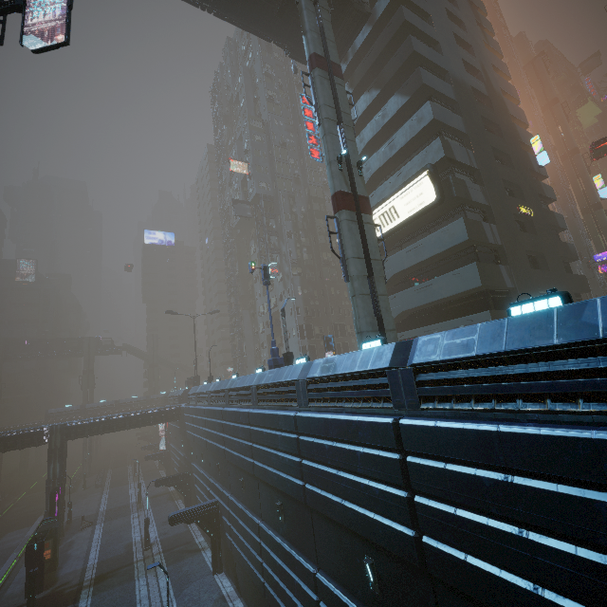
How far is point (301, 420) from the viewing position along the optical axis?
12922 mm

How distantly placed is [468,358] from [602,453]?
2.78m

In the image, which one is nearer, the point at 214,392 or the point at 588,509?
the point at 588,509

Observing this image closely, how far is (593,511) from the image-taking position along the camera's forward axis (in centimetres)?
489

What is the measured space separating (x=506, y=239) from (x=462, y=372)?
18286 millimetres

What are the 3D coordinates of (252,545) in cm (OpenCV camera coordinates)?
(-296, 1415, 1772)

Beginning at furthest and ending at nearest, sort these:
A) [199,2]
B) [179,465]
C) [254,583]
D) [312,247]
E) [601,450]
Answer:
[312,247]
[179,465]
[199,2]
[254,583]
[601,450]

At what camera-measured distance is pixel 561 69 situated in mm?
65500

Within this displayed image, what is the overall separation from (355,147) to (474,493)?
1650 centimetres

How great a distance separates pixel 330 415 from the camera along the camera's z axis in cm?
1119

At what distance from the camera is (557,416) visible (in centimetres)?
564

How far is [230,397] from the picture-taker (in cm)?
2280

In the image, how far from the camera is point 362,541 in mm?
9898

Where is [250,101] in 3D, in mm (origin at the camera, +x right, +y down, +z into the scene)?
(-9723, -37229, 56062)

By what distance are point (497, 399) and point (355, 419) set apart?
14.7 ft

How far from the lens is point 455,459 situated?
22.8ft

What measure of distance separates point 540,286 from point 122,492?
59.8 metres

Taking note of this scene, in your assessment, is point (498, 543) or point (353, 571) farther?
point (353, 571)

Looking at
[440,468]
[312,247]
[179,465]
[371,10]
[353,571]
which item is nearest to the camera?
[440,468]

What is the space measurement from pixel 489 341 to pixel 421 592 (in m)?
6.86

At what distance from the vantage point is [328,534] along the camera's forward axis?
11.5m

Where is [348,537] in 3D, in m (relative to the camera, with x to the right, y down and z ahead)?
(1.56, 8.11, 10.52)
